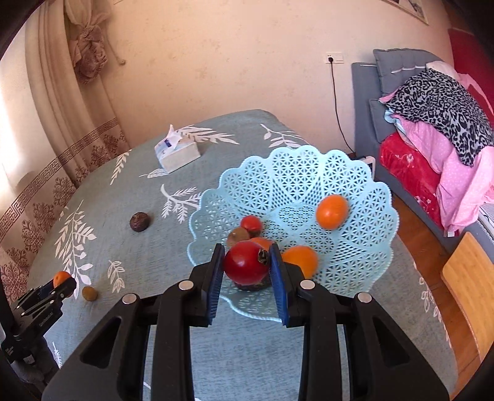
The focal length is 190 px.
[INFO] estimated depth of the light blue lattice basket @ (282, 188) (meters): 0.26
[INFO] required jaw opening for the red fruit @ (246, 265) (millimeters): 28
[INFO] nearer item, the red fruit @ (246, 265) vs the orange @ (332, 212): red fruit
